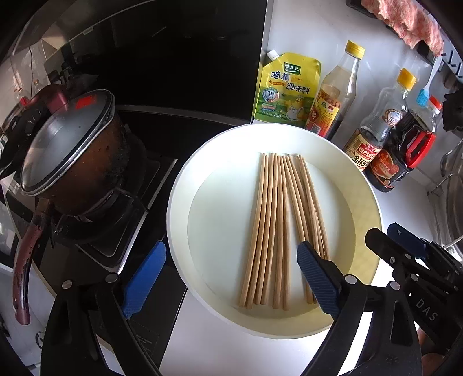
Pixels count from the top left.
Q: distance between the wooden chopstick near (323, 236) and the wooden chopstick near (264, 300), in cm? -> 12 cm.
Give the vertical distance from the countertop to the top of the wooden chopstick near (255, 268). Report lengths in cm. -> 3 cm.
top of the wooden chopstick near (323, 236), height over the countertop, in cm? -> 3 cm.
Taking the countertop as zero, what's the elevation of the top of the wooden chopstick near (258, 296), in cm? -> 3 cm.
